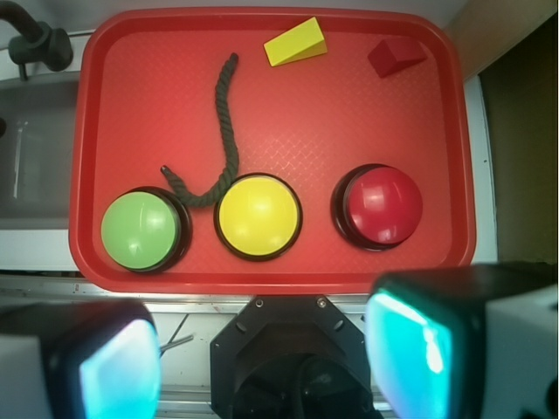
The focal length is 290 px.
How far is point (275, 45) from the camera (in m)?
0.30
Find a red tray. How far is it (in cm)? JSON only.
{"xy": [349, 122], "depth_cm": 29.9}
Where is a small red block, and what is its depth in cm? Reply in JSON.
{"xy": [395, 57], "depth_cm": 28.4}
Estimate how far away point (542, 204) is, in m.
0.25
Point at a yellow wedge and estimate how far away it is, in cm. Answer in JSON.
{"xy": [296, 42], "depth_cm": 29.0}
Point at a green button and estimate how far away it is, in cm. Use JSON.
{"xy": [141, 230], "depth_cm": 24.2}
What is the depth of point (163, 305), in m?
0.28
